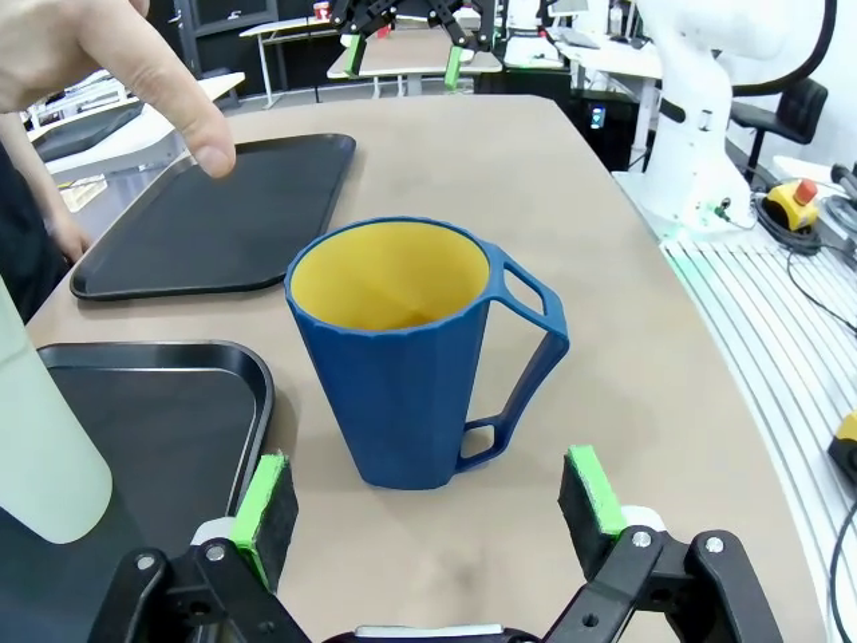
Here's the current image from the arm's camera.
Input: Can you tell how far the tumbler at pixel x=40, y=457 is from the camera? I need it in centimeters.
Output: roughly 17.3 cm
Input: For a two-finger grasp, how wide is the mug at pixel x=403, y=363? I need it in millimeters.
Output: roughly 99 mm
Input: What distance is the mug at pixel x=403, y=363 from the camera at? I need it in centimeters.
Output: roughly 16.1 cm
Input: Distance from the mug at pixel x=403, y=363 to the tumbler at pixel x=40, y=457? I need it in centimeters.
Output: roughly 18.4 cm
